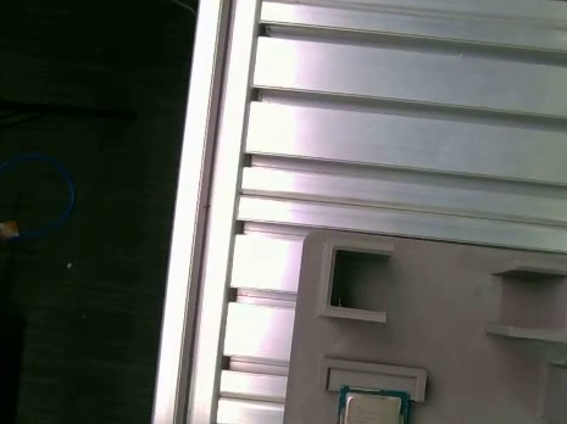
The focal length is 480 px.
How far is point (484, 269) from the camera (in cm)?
27.5
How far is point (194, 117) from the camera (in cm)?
28.5
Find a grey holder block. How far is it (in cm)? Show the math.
Position in the image: (540, 291)
Edge pixels: (531, 337), (538, 264)
Span in the image = √((538 − 531)² + (337 − 264)²) = 73 px
Physical span ≈ 3.7 cm
Depth = focal length × physical span / span in the image = 480 × 3.7 / 73 = 24.3 cm
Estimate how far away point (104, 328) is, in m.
1.136
